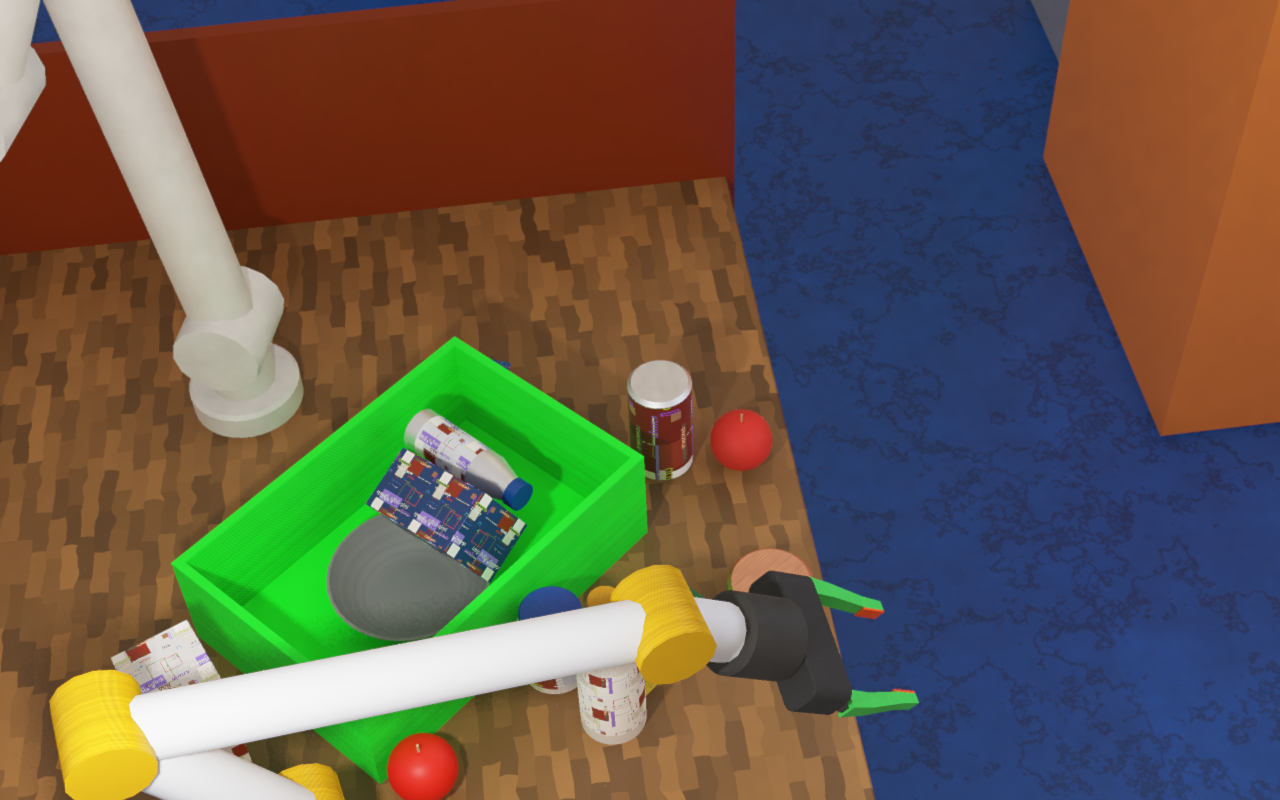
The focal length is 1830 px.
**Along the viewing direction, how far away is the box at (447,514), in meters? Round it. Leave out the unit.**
1.7

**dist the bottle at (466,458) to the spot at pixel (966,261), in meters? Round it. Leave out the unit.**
1.5

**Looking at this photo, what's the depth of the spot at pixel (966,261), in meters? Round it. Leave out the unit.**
3.1

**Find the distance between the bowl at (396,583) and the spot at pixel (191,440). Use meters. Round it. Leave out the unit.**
0.3

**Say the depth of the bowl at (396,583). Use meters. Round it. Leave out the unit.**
1.8

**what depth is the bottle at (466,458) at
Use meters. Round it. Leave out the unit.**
1.8

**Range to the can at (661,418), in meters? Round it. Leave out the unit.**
1.8

